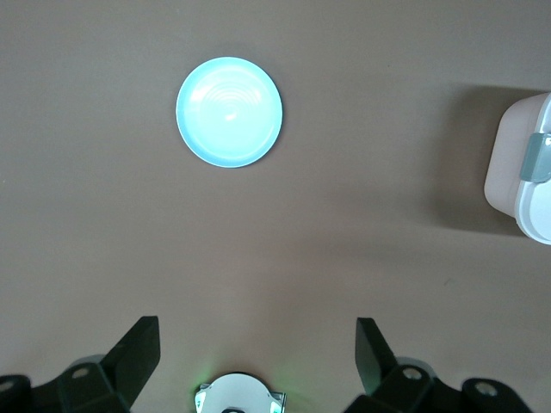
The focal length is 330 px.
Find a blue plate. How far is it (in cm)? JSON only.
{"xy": [228, 102], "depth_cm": 58.2}
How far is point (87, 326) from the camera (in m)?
0.704
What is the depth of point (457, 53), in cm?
55.6
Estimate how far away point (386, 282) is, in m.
0.654
